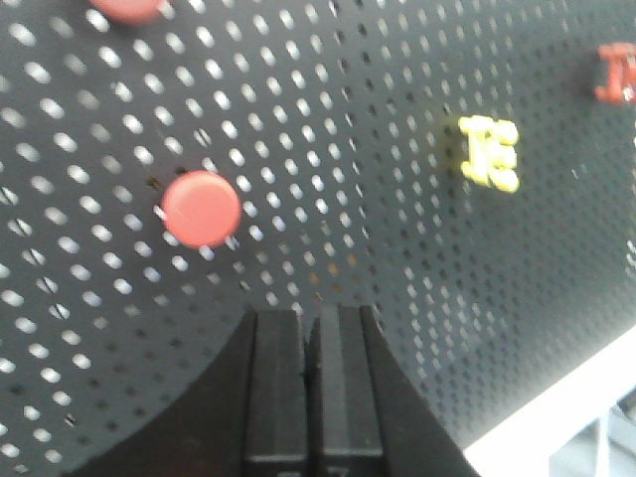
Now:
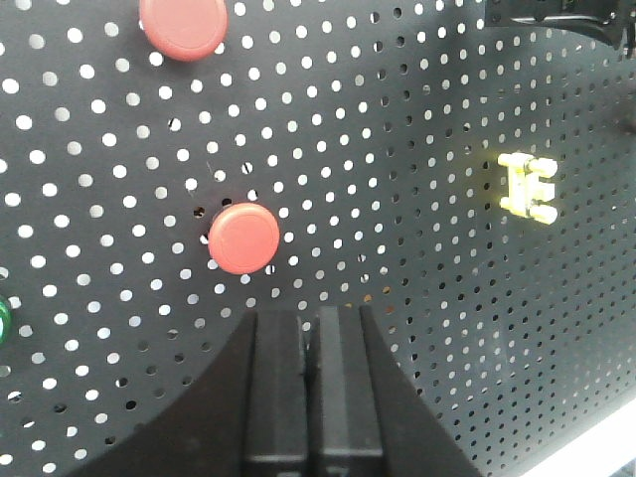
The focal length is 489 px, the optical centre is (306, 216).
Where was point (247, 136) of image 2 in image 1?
[200, 101]
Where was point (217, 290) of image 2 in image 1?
[176, 265]
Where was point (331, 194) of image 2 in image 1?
[291, 162]
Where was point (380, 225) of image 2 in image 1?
[343, 194]
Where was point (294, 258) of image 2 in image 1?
[256, 231]
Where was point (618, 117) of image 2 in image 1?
[577, 80]
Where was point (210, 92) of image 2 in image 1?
[156, 54]
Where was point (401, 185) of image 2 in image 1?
[363, 153]
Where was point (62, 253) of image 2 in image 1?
[7, 229]
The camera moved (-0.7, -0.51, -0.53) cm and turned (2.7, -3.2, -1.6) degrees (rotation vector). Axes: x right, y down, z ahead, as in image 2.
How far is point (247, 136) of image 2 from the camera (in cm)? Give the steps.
Match in image 1: (200, 101)
Lens distortion: small
Without the rotation = (200, 101) rotated by (-2.7, 3.2, 1.6) degrees = (232, 124)
Shift in x = 232 - 247 = -15 px
Pixels from centre = 232 - 306 = -74 px
Depth = (focal length * move right - pixels from centre * move ahead) / shift = (489 * (-0.7) - (-74) * (-0.53)) / (-15) = (-342.3 - 39.22) / (-15) = -381.52 / (-15) = 25.4 cm
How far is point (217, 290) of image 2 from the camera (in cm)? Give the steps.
Match in image 1: (176, 265)
Lens distortion: small
Without the rotation = (176, 265) rotated by (-2.7, 3.2, 1.6) degrees = (203, 284)
Shift in x = 203 - 217 = -14 px
Pixels from centre = 203 - 306 = -103 px
Depth = (focal length * move right - pixels from centre * move ahead) / shift = (489 * (-0.7) - (-103) * (-0.53)) / (-14) = (-342.3 - 54.59) / (-14) = -396.89 / (-14) = 28.3 cm
